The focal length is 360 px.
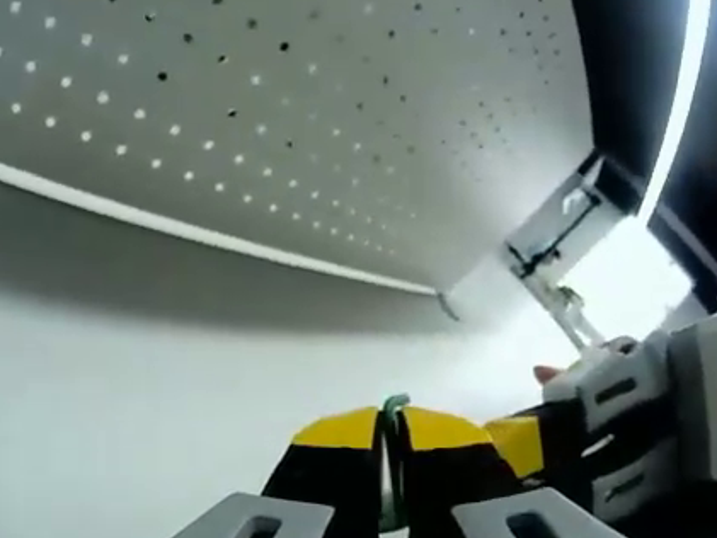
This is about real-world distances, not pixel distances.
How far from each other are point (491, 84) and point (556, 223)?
16.200 feet

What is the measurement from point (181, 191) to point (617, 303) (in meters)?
5.195

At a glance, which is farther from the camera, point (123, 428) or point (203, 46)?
point (203, 46)

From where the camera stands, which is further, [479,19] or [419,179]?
[419,179]

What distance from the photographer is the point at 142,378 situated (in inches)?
6.08

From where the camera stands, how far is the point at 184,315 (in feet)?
0.672

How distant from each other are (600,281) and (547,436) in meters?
5.212

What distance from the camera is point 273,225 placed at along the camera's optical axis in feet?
0.957

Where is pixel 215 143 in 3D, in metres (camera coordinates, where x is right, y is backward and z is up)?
(-0.093, -0.208, 0.077)

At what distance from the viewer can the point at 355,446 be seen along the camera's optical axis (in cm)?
8.4

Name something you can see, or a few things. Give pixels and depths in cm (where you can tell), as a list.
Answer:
- thin green hook [392,421]
- tabletop [89,383]: 12.8 cm
- upright white pegboard [259,43]: 16.9 cm

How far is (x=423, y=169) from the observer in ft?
1.076

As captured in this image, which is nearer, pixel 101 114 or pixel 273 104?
pixel 101 114

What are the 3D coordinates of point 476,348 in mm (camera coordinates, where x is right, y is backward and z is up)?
(184, -544, -128)

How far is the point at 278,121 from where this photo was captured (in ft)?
0.716

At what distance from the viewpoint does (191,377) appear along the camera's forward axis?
17.9 centimetres

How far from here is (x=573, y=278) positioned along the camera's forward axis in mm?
4444

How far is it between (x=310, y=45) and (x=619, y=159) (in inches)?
196.25
